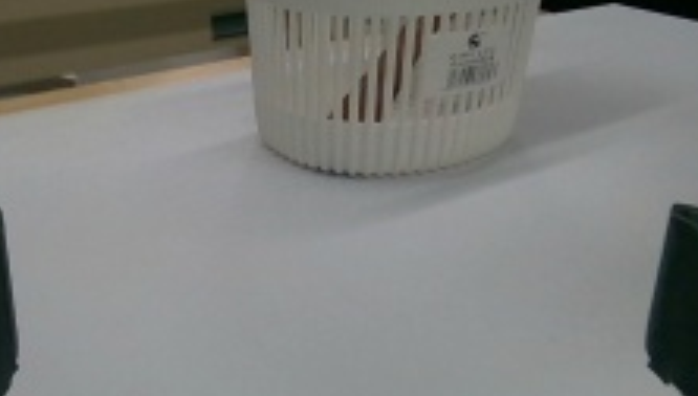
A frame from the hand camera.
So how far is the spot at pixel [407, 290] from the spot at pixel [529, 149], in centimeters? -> About 15.7 cm, straight-line.
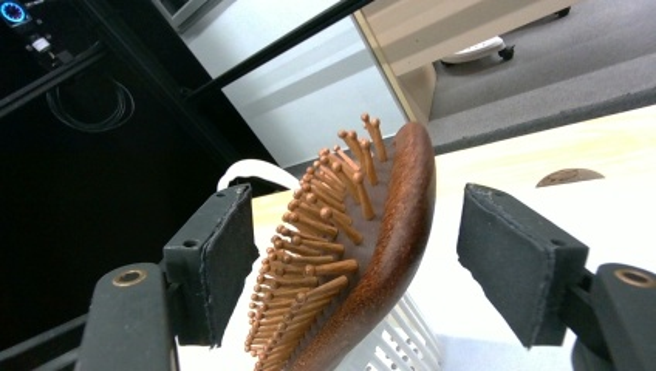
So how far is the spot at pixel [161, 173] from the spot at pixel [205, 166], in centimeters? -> About 19.1 cm, straight-line.
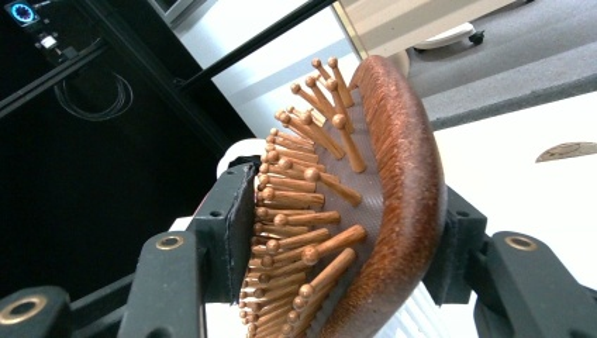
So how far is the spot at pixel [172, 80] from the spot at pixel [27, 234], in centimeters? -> About 76.6 cm, straight-line.
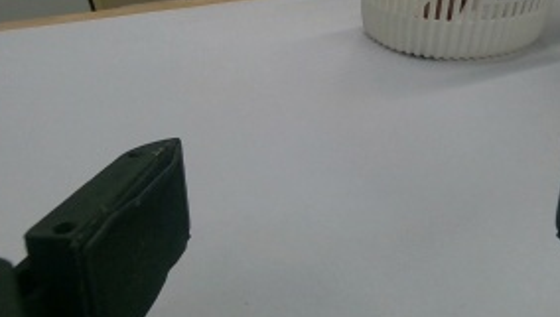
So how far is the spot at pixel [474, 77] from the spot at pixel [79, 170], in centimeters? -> About 24.3 cm, straight-line.
